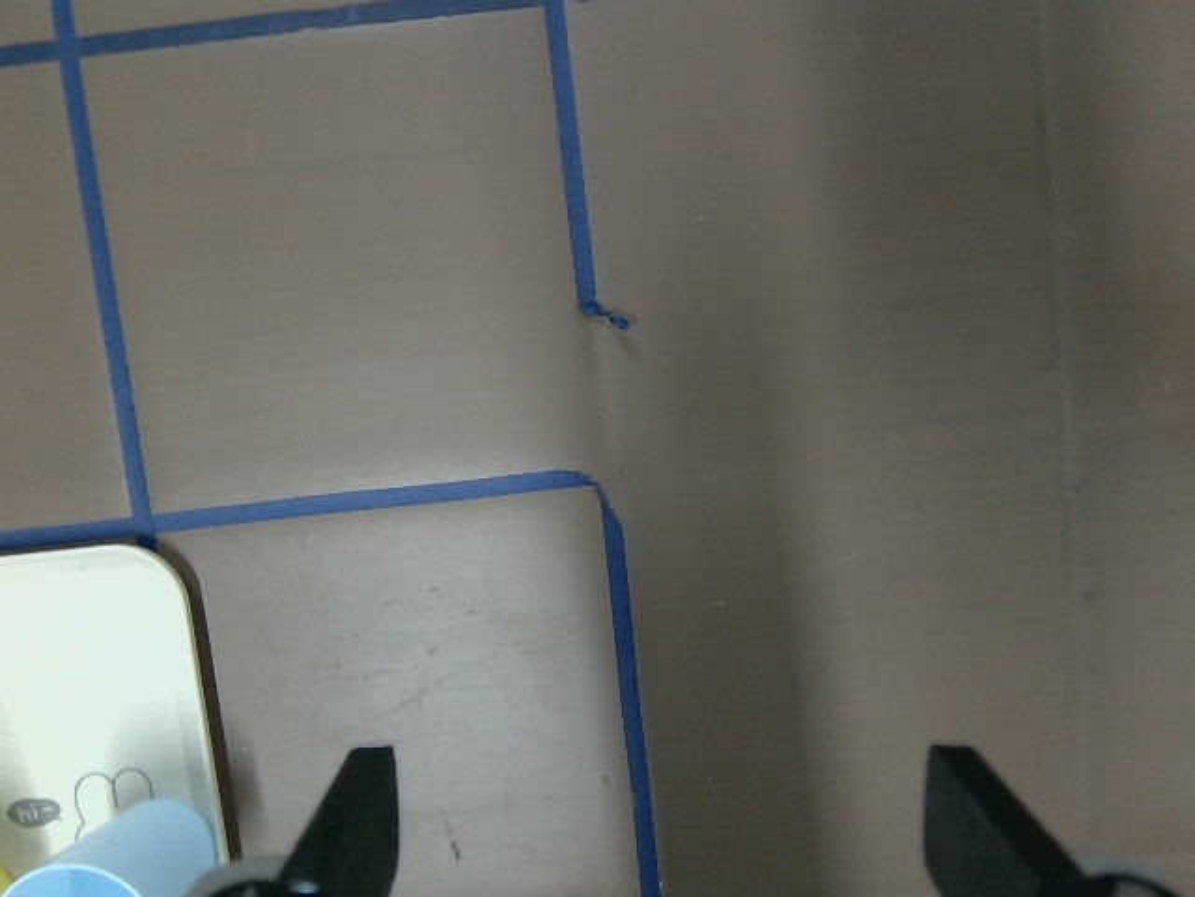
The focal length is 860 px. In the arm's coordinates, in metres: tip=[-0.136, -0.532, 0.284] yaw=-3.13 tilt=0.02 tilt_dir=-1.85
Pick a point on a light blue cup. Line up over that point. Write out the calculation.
Light blue cup: at (155, 849)
Spot straight below the gripper: (623, 516)
Error right in the picture ≈ -0.223 m
Error up in the picture ≈ -0.145 m
Picture right, in the arm's axes = (cos(yaw), sin(yaw)) = (cos(-3.13), sin(-3.13)) = (-1.000, -0.012)
Picture up, in the arm's axes = (-sin(yaw), cos(yaw)) = (0.012, -1.000)
Move = error right × picture right + error up × picture up = -0.223 × (-1.000, -0.012) + (-0.145) × (0.012, -1.000) = (0.221, 0.148) m
New position = tip + move = (-0.136, -0.532) + (0.221, 0.148) = (0.085, -0.384) m
Length of the move = √(0.221² + 0.148²) = 0.266 m
Already lined up (within 0.02 m)? 0.266 ≥ 0.02, so no
